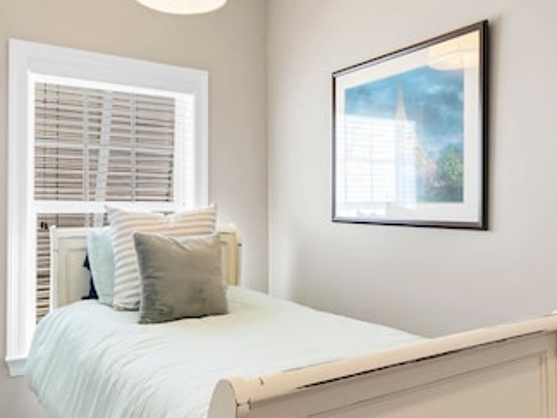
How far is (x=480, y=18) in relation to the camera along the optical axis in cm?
209

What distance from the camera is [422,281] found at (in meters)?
2.31

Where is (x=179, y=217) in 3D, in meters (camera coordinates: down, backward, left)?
(0.05, -2.61, 0.48)

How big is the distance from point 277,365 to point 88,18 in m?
2.24

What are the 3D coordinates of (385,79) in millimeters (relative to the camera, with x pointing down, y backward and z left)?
(-605, -2488, -509)

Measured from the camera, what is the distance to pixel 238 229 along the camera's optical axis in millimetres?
3152

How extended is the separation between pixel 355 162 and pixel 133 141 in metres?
1.32

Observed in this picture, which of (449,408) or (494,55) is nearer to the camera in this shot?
(449,408)

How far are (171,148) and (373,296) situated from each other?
1.52m

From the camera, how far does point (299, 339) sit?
6.02ft

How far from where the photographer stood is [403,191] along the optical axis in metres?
2.39

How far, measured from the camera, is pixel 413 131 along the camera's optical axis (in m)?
2.35

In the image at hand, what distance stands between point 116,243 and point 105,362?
0.85 meters

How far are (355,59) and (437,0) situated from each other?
0.55m

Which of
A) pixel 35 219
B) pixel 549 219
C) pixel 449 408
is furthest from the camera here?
pixel 35 219

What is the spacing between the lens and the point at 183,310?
84.7 inches

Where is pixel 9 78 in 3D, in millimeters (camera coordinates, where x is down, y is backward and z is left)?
(-643, -2666, 1329)

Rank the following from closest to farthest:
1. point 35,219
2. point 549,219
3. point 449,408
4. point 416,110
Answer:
point 449,408, point 549,219, point 416,110, point 35,219

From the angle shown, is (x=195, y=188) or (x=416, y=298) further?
(x=195, y=188)

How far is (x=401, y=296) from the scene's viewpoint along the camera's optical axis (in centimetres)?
242

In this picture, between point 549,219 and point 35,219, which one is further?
point 35,219

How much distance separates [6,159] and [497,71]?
230cm

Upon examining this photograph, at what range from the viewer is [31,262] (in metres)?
2.74
